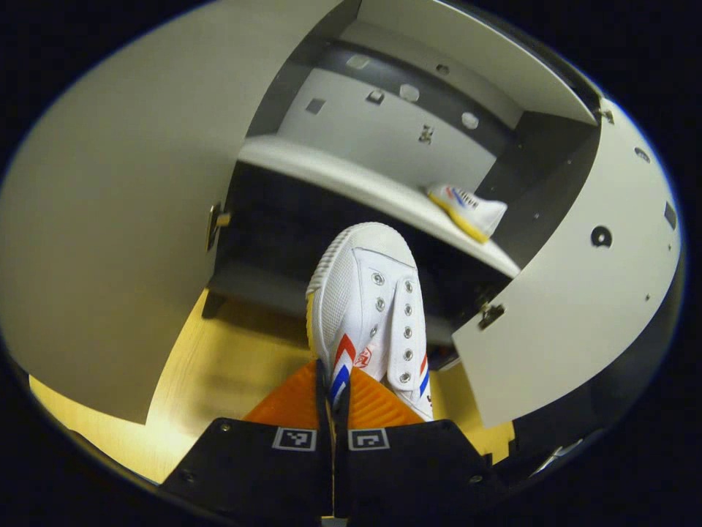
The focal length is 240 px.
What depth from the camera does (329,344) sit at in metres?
0.134

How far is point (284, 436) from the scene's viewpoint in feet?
0.185

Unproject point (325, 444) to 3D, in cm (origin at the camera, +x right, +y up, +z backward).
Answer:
(-0.7, -7.1, -5.8)

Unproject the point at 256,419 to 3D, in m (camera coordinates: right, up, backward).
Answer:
(-0.038, -0.073, -0.071)

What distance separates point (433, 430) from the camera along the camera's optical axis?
6.1 cm

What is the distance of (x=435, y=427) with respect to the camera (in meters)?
0.063

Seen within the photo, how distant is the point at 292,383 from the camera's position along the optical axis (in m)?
0.107

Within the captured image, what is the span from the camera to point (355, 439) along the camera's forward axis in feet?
0.196

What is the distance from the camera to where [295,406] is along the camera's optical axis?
0.278ft

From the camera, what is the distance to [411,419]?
0.266 feet

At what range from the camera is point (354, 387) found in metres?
0.108
